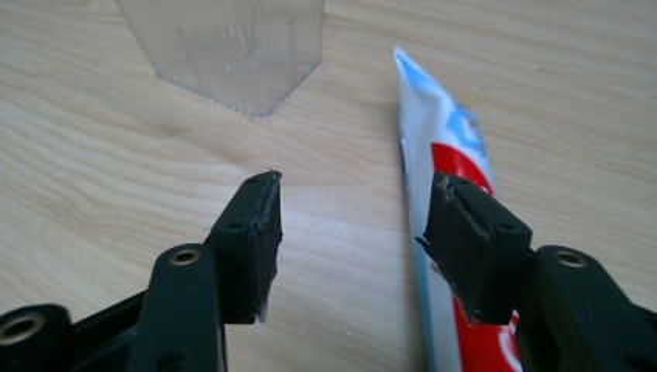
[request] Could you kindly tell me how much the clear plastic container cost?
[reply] I can't tell what the container cost from the photo.
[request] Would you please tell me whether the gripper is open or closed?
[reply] The gripper is open, with a gap between its fingers.
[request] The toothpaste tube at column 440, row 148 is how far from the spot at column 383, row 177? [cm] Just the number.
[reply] 4.2
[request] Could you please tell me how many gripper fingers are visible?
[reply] Two gripper fingers.
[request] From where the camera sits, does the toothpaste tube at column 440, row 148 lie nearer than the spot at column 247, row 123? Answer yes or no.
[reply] Yes.
